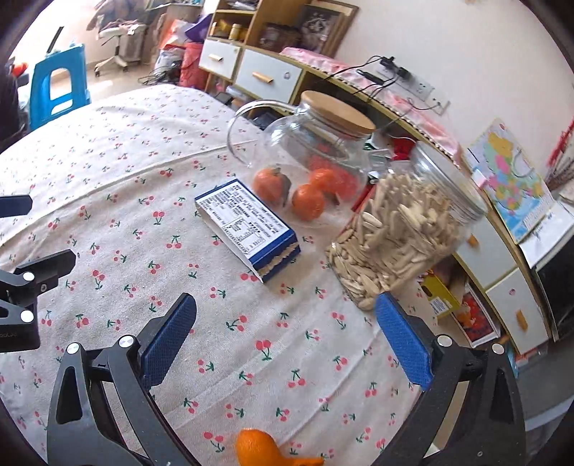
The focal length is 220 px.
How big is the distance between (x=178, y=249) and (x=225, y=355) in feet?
0.33

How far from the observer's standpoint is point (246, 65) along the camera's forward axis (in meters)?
0.79

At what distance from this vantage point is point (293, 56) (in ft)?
2.27

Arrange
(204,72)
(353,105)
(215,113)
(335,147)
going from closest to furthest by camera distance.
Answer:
(335,147) < (215,113) < (353,105) < (204,72)

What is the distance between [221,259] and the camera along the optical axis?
19.3 cm

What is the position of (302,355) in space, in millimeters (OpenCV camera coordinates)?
(13, 99, 162)

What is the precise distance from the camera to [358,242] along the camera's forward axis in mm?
196

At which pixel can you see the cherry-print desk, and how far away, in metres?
[144, 150], 0.234 metres

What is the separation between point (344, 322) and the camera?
19.2 centimetres

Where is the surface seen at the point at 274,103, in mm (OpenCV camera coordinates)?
(-12, -129, 191)

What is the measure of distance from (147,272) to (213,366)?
94mm

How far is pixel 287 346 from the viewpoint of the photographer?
0.16 meters

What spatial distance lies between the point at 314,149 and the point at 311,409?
0.23 metres

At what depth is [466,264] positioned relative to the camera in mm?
568

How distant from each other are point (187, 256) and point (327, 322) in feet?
0.46

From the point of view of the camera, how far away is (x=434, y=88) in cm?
59.8

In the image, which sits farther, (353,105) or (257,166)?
(353,105)

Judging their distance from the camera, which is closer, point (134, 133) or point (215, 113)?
point (134, 133)
